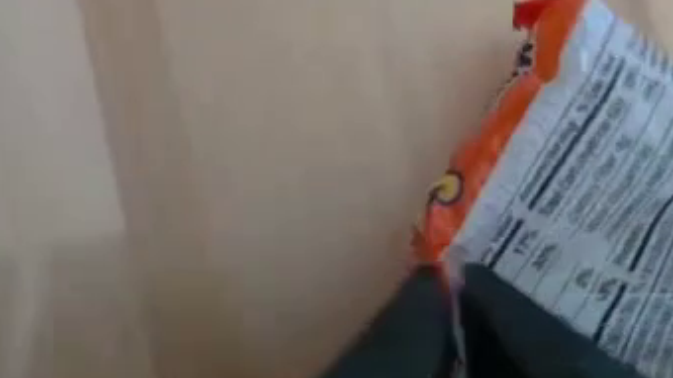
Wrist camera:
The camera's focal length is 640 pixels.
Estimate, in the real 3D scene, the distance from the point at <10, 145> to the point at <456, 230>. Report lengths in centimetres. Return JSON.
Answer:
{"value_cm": 7.4}
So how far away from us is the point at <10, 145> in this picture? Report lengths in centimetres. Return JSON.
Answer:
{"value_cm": 11.0}
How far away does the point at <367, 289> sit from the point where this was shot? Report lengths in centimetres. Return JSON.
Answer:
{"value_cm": 11.9}
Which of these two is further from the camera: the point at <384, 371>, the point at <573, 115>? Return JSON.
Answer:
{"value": "point at <573, 115>"}
